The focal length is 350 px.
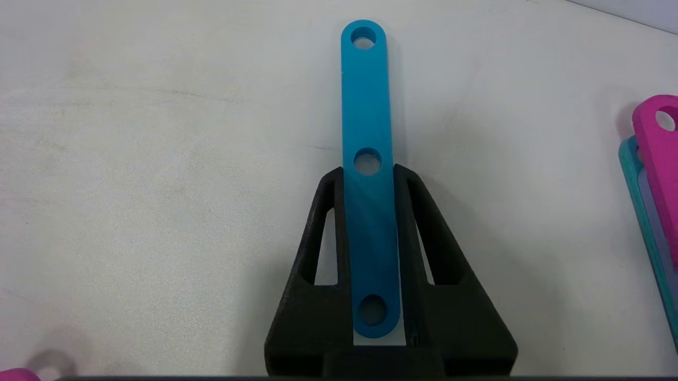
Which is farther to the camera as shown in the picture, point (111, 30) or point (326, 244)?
point (111, 30)

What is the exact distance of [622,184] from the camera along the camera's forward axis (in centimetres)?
12.6

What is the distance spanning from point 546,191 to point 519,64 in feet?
0.18

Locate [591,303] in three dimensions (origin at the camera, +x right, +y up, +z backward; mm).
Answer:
(85, -37, -116)

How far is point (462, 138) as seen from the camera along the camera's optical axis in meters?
0.13

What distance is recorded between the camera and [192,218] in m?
0.12

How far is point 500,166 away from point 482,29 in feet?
0.20

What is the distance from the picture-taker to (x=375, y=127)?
0.411 feet

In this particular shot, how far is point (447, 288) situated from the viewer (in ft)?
0.27

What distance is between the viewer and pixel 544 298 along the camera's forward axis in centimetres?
11.6

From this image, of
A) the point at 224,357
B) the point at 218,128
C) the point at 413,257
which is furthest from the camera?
the point at 218,128

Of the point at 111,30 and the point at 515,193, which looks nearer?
the point at 515,193

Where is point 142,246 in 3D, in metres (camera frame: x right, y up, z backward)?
(-0.072, -0.019, -0.123)

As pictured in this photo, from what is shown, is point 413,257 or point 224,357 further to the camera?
point 224,357

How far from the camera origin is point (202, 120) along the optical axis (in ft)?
0.44

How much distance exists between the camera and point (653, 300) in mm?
116

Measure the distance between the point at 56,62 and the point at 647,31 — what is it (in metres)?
0.25

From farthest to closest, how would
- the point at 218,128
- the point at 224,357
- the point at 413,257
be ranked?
the point at 218,128, the point at 224,357, the point at 413,257

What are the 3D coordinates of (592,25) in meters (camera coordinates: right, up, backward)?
(0.105, 0.071, -0.143)

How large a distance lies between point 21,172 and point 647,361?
231 millimetres

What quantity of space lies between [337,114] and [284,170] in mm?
30

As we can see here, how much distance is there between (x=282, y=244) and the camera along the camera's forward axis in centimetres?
12.2

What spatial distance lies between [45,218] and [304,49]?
0.386ft
